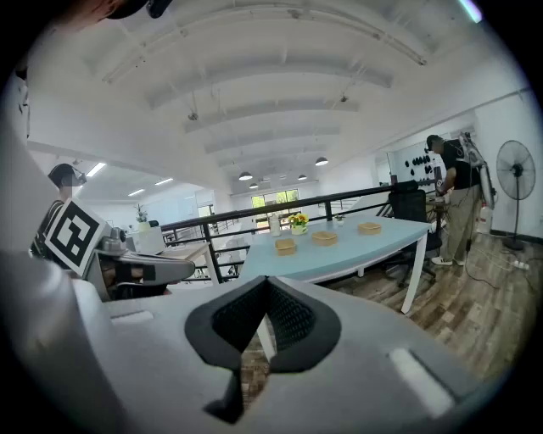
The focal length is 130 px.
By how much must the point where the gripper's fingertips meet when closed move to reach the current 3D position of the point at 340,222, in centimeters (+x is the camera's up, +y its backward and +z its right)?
(-2.4, -90.4, 62.7)

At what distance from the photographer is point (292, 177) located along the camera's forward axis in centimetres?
713.0

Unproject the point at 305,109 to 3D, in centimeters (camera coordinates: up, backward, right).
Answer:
(311.7, -314.8, 113.4)

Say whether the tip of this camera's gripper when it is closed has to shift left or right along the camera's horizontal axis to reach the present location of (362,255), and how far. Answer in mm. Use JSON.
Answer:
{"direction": "right", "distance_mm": 431}

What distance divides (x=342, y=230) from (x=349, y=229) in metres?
0.058

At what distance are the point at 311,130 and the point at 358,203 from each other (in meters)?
3.188

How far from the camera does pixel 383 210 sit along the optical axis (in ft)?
9.578

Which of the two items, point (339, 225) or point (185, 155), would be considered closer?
point (339, 225)

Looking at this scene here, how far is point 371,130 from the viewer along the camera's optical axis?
2971 millimetres

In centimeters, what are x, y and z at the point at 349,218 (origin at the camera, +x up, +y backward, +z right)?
(-4.9, -120.5, 84.3)

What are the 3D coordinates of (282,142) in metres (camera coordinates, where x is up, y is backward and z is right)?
(2.855, -4.774, 0.566)

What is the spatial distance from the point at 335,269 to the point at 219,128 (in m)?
4.631

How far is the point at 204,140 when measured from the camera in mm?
3829

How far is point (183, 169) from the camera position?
11.197 ft

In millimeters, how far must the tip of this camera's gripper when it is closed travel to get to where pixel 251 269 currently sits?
511

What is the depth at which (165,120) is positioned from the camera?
89.32 inches

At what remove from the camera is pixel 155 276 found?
111 mm

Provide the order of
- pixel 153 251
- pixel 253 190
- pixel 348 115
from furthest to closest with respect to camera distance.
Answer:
pixel 253 190, pixel 348 115, pixel 153 251

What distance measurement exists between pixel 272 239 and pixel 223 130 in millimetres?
4200

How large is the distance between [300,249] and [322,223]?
65.1 centimetres

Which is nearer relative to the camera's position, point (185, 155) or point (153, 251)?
point (153, 251)

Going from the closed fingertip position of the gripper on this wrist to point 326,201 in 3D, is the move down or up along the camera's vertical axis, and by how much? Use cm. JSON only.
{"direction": "up", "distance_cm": 19.2}

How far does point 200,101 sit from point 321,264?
3926 millimetres

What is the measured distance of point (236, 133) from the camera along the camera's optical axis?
3936 mm

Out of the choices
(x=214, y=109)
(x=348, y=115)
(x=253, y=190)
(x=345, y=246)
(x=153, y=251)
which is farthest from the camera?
(x=253, y=190)

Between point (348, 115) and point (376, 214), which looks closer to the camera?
point (376, 214)

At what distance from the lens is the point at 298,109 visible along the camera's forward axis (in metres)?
3.147
